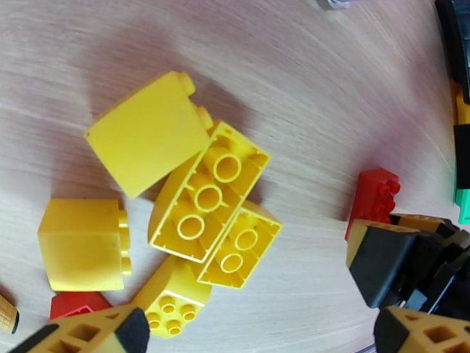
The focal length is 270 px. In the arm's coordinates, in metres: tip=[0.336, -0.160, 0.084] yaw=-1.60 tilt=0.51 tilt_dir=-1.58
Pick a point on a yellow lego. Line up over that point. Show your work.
Yellow lego: pixel (83, 234)
Where the gripper would land: (212, 249)
Gap right in the image ≈ -0.056 m
Gap up in the image ≈ 0.029 m
Image right, in the arm's axes = (cos(yaw), sin(yaw)) = (cos(-1.60), sin(-1.60)) = (-0.029, -1.000)
Image up, in the arm's axes = (-sin(yaw), cos(yaw)) = (1.000, -0.029)
Move = gap right · image right + gap up · image up = -0.056 · (-0.029, -1.000) + 0.029 · (1.000, -0.029) = (0.031, 0.055) m
Goal = tip + move = (0.336, -0.160) + (0.031, 0.055) = (0.367, -0.105) m
Length of the move = √(0.031² + 0.055²) = 0.063 m
Already lined up (within 0.02 m)? 0.063 ≥ 0.02, so no
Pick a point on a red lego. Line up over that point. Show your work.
Red lego: pixel (377, 185)
Where the gripper would land: (212, 249)
Gap right in the image ≈ 0.129 m
Gap up in the image ≈ 0.006 m
Image right, in the arm's axes = (cos(yaw), sin(yaw)) = (cos(-1.60), sin(-1.60)) = (-0.029, -1.000)
Image up, in the arm's axes = (-sin(yaw), cos(yaw)) = (1.000, -0.029)
Move = gap right · image right + gap up · image up = 0.129 · (-0.029, -1.000) + 0.006 · (1.000, -0.029) = (0.002, -0.129) m
Goal = tip + move = (0.336, -0.160) + (0.002, -0.129) = (0.338, -0.289) m
Length of the move = √(0.002² + (-0.129)²) = 0.129 m
Already lined up (within 0.02 m)? 0.129 ≥ 0.02, so no
